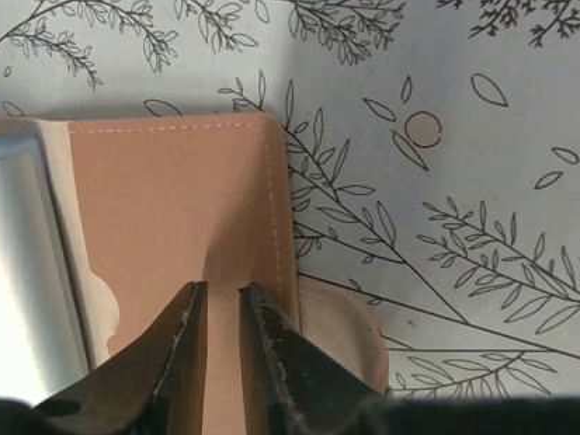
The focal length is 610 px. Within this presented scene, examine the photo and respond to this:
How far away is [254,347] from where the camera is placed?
0.120m

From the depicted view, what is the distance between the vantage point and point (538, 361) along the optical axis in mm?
130

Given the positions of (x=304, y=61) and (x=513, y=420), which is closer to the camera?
(x=513, y=420)

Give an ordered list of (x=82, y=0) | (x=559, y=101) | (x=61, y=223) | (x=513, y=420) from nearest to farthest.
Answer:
(x=513, y=420), (x=559, y=101), (x=82, y=0), (x=61, y=223)

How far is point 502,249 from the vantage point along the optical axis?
12.6 centimetres

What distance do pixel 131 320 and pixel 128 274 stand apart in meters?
0.015

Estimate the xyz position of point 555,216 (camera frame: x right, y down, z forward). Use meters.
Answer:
(0.049, 0.000, 0.119)

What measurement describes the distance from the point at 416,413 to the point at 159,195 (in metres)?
0.127

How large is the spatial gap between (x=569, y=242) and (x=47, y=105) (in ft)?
0.443

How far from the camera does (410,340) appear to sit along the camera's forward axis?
141mm

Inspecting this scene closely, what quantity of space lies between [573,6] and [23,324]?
158 mm

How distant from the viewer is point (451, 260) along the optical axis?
131 millimetres

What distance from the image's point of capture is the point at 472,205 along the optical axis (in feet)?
0.411

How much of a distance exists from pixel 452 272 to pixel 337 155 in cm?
3.5

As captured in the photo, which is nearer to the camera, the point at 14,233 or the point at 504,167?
the point at 504,167

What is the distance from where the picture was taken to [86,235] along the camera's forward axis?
0.559ft

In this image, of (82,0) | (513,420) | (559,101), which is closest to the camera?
(513,420)

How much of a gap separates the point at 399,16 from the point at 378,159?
29 mm

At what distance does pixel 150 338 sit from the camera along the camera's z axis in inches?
4.05

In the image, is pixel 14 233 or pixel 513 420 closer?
pixel 513 420

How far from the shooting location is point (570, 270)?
121 millimetres

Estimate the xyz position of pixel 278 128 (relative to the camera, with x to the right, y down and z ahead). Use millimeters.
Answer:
(-3, -20, 137)

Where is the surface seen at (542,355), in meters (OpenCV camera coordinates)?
(0.051, 0.028, 0.129)
